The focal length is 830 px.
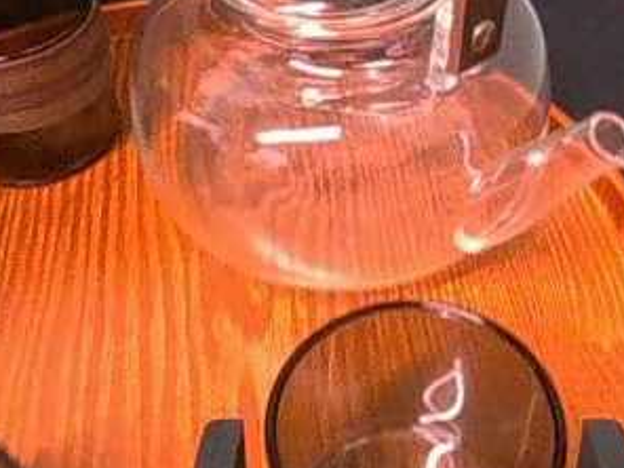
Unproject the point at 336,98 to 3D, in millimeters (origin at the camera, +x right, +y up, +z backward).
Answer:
(7, 39, -238)

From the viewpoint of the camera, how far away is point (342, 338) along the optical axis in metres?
0.187

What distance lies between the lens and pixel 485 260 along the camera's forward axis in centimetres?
29.0

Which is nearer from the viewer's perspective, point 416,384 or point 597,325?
point 416,384

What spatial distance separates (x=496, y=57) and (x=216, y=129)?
0.287ft

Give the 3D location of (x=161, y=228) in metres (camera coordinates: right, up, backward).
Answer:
(-0.054, 0.002, -0.308)

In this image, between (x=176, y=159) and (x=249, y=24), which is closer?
(x=249, y=24)

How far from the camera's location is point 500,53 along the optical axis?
24.5 centimetres

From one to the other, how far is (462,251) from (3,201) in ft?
0.579

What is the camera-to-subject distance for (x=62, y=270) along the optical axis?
0.975ft

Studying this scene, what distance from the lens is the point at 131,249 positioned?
30.3cm

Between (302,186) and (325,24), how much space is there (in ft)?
0.158

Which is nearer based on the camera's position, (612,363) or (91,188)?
(612,363)

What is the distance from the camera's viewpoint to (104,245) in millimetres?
304

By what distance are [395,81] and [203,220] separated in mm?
80

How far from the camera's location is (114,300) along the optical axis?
0.941 feet

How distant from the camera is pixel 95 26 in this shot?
0.305 meters
